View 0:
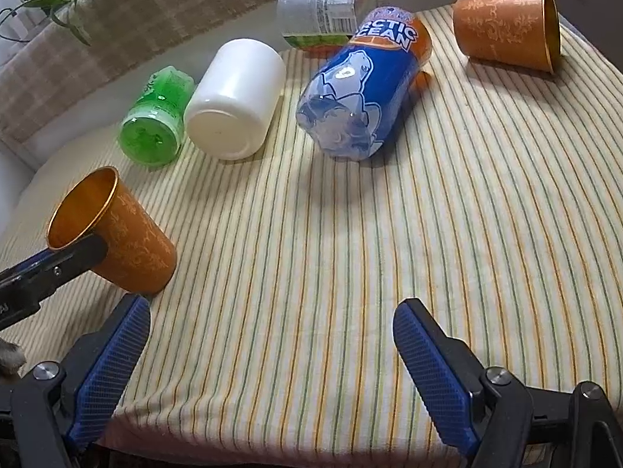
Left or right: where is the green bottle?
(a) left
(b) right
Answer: (a) left
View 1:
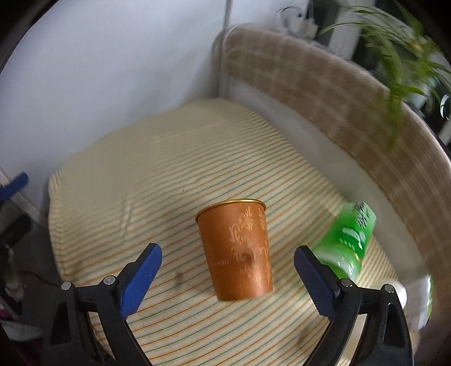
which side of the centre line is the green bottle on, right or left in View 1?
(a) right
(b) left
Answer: (a) right
